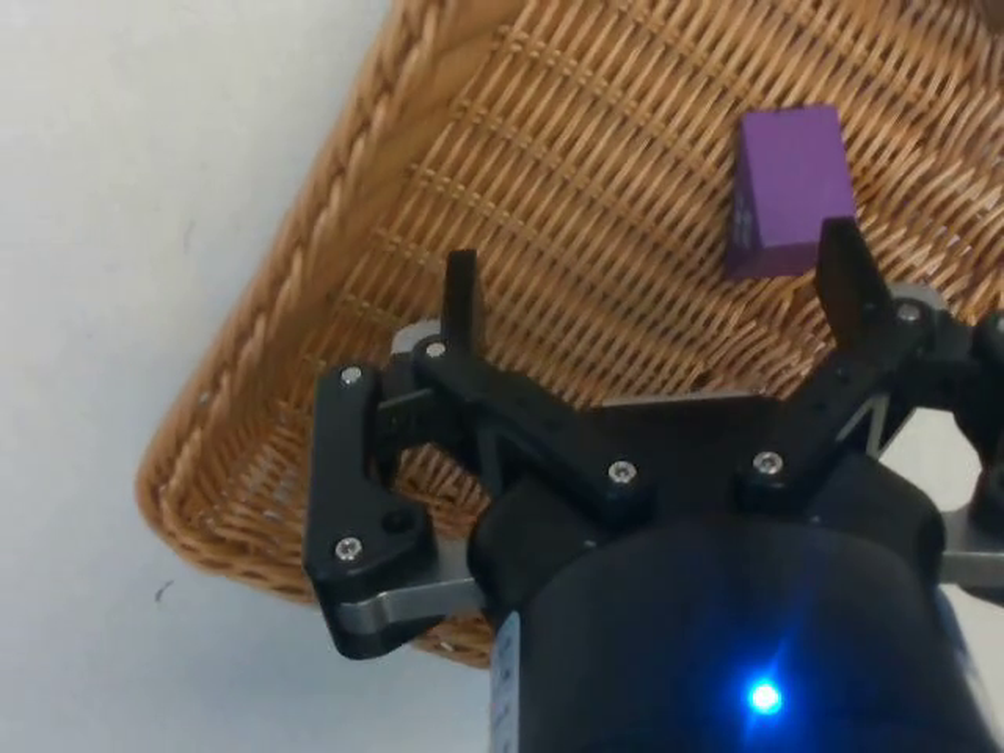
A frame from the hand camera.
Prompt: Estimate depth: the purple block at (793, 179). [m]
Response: 0.290 m.

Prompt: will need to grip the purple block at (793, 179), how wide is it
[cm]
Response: 3.4 cm.

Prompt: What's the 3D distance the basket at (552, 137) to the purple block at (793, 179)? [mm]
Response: 75 mm.

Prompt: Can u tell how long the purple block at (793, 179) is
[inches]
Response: 2.0 in.

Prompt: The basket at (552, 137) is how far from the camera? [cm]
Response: 30.3 cm.

